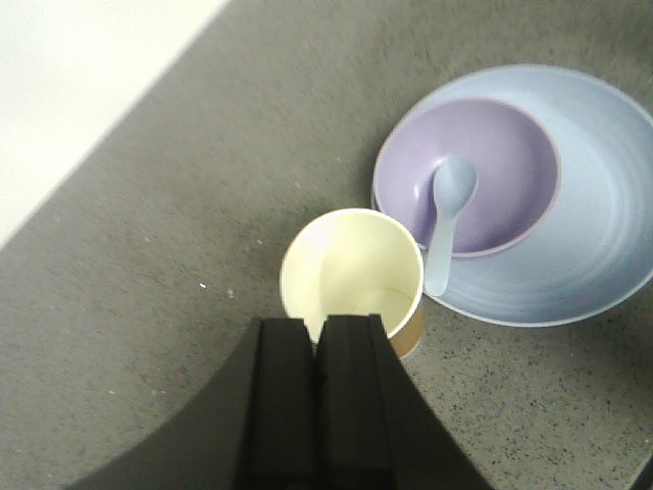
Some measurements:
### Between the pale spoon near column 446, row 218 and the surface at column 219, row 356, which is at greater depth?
the surface at column 219, row 356

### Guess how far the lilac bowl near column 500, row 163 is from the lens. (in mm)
420 mm

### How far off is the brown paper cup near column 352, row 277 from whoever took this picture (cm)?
37.1 cm

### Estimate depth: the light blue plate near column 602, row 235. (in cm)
38.6 cm

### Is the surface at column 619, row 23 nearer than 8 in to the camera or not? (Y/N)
N

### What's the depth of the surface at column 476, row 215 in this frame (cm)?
41.5 cm

